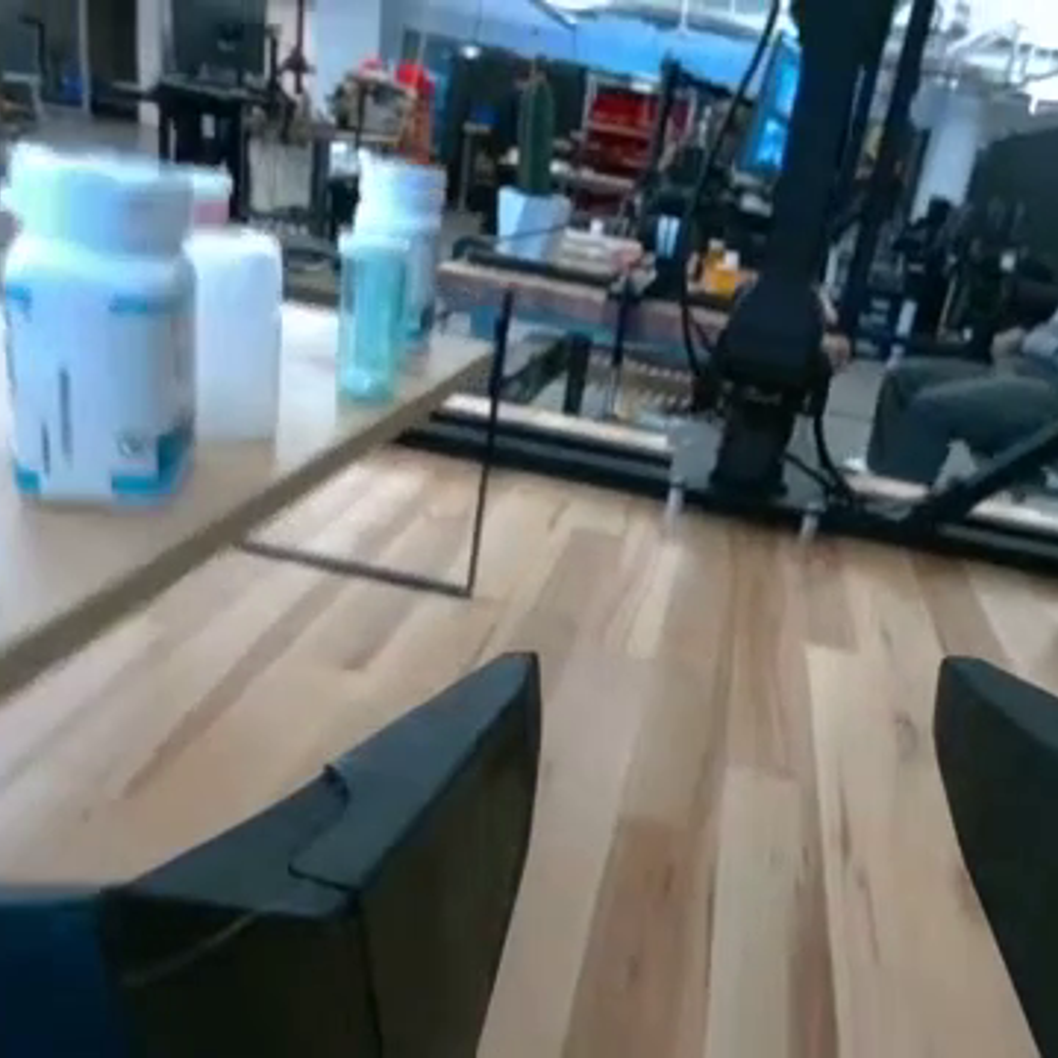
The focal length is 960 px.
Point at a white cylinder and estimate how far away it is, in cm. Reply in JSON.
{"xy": [98, 274], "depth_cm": 21.9}
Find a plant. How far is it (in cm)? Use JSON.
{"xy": [536, 174], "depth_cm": 197.0}
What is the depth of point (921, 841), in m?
0.412
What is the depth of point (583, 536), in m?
0.663
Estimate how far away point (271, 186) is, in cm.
494.1
